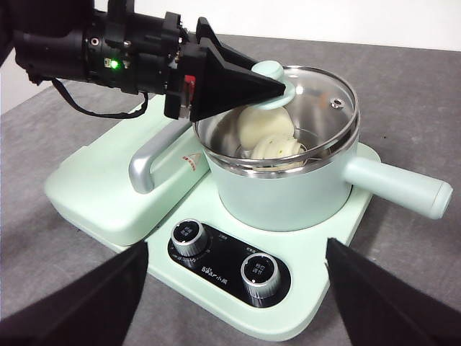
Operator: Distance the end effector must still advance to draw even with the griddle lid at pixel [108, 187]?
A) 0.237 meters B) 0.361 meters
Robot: A)
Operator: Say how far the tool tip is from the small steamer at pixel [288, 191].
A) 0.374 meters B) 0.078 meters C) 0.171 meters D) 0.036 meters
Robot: C)
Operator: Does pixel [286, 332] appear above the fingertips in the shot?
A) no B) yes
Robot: A)
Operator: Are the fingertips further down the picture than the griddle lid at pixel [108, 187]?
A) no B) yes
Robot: B)
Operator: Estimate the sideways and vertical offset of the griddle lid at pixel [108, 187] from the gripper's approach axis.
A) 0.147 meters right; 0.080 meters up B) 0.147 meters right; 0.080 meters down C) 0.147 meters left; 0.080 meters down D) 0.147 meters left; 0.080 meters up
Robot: C)
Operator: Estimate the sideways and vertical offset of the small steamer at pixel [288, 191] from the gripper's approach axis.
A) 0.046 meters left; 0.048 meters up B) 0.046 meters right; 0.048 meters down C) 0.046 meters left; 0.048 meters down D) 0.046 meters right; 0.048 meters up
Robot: B)
